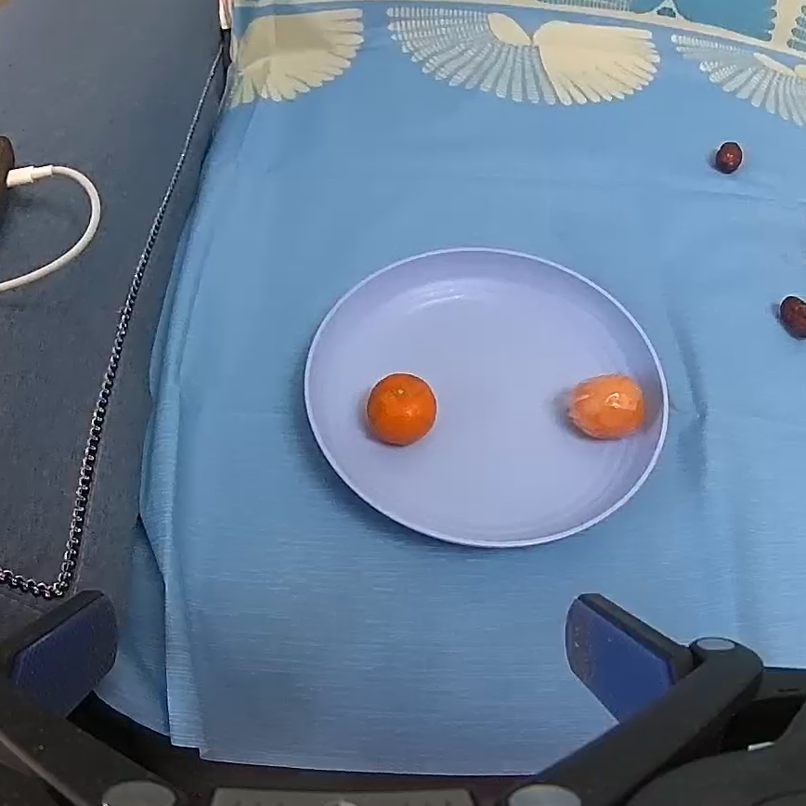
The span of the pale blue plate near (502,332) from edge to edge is 197 millimeters.
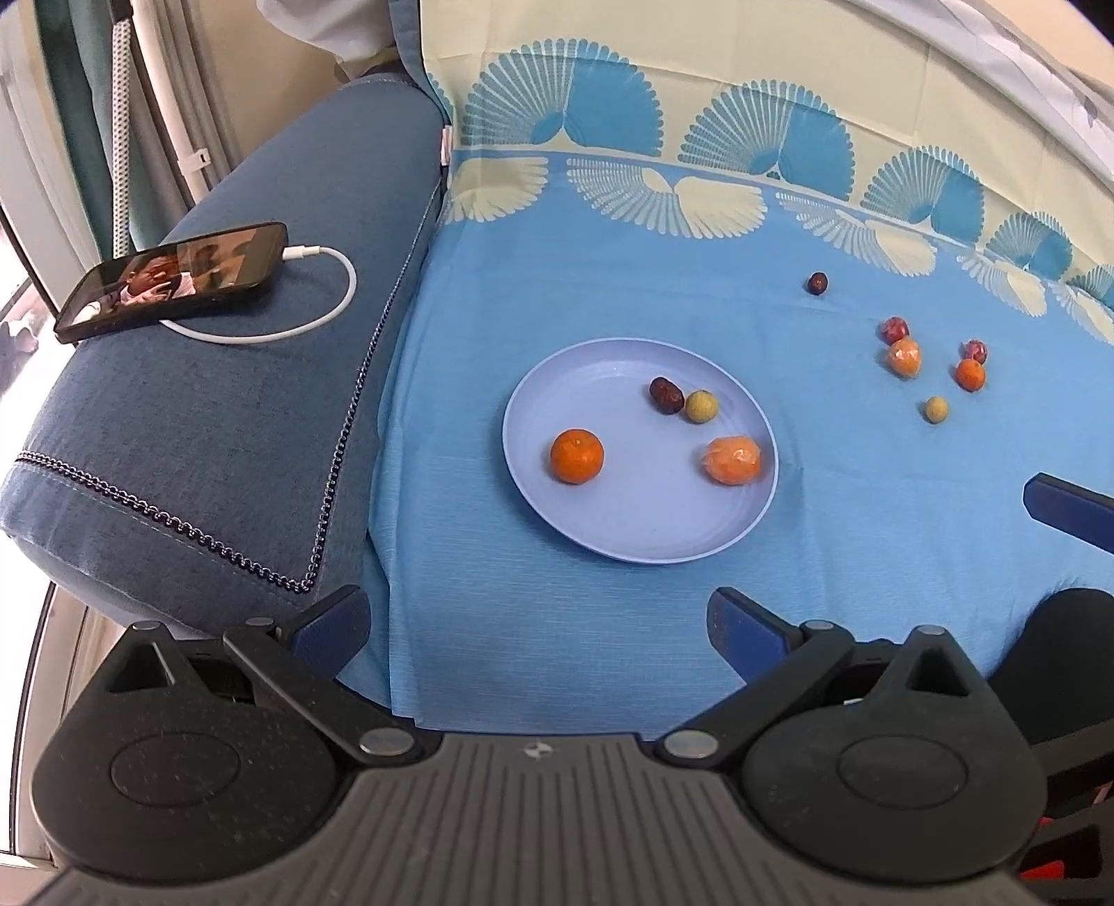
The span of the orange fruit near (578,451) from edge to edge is 36 millimeters.
